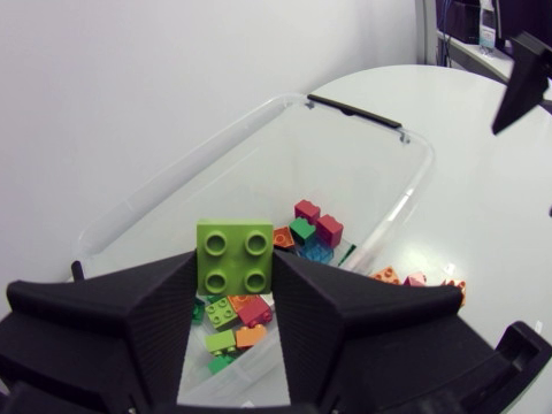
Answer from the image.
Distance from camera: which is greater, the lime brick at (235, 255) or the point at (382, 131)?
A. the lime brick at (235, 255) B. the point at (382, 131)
B.
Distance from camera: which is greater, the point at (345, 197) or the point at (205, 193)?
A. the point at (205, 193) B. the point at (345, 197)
B.
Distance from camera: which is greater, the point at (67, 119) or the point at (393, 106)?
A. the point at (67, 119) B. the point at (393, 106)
B.
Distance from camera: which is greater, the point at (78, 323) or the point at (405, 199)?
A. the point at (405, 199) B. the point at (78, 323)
A.
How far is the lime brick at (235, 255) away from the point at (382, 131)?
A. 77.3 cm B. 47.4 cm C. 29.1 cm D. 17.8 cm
D.
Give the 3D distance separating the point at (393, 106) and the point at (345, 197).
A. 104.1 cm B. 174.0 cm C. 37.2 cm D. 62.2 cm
C.
